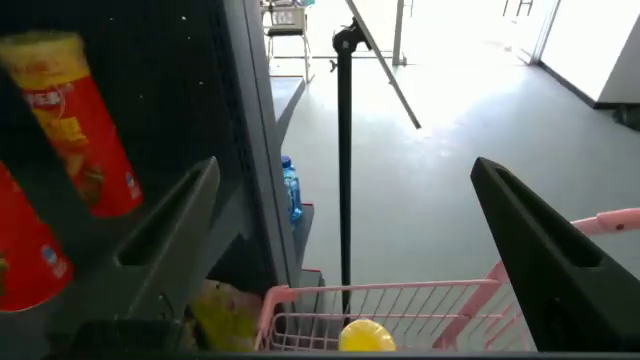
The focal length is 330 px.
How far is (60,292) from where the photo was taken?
0.34 m

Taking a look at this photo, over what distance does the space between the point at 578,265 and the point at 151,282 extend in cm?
10.1

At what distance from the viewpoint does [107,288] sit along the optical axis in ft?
0.23

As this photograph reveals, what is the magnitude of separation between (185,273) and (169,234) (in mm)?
14

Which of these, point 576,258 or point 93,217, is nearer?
point 576,258

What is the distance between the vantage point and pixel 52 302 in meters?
0.33

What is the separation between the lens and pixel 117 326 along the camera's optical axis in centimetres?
6.2

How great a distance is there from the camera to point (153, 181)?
0.47 metres

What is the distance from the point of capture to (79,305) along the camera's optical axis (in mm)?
66

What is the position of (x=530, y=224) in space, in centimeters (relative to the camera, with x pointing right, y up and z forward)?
(5.6, -1.2, 8.7)

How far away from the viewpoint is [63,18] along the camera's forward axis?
377mm

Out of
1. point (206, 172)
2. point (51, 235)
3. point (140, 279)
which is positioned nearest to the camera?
point (140, 279)

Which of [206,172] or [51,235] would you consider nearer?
[206,172]

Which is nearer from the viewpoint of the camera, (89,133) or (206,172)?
(206,172)

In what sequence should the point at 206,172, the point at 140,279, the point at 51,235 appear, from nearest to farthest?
the point at 140,279, the point at 206,172, the point at 51,235

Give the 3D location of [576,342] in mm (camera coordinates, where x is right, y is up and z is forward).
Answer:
(55, -35, 71)

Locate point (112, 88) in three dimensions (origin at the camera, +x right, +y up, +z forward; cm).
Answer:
(-28.3, 12.4, 43.3)

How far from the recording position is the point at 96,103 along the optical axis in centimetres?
37.8

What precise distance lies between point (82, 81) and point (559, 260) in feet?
1.47

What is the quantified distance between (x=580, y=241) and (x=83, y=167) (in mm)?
468

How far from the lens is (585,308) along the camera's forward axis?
0.223 ft

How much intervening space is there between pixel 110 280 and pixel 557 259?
0.10 m

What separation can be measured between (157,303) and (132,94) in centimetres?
45.9
